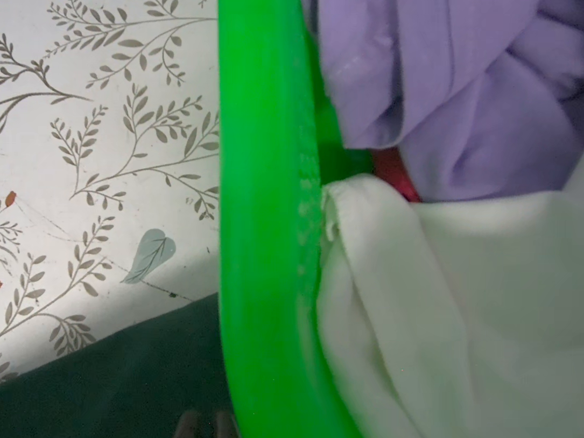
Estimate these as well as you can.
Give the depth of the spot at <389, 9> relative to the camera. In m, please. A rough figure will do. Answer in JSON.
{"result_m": 0.13}
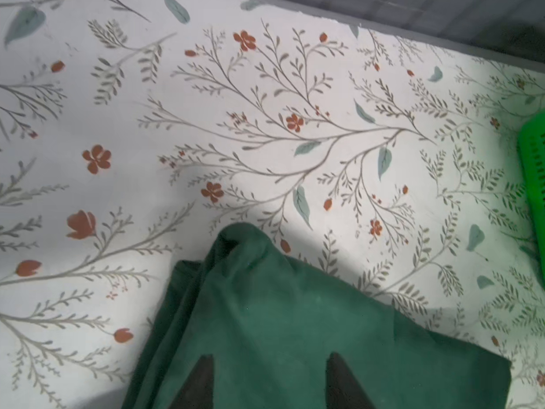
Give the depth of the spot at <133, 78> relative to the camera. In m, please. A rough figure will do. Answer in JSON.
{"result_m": 0.20}
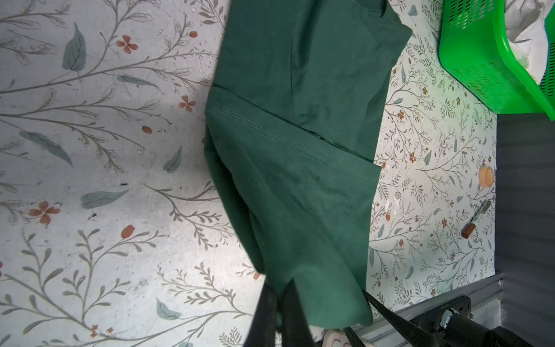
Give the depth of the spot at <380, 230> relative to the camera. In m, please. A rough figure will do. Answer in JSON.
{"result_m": 0.31}
